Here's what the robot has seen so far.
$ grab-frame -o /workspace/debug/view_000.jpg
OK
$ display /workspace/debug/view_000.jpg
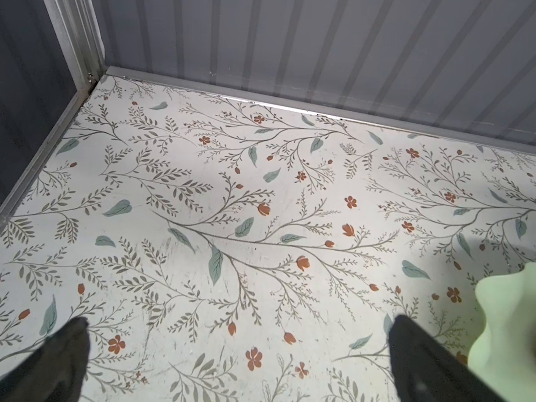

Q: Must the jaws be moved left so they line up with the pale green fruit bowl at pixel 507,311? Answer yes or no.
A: No
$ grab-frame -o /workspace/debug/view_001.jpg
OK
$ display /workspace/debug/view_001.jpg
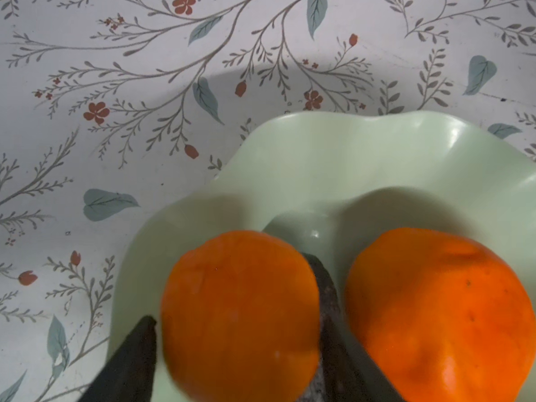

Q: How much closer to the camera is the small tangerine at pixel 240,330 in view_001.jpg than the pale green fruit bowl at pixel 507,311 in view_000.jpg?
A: 8.5 inches
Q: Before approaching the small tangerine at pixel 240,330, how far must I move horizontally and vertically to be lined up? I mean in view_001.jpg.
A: 0.1 inches right; 0.4 inches up
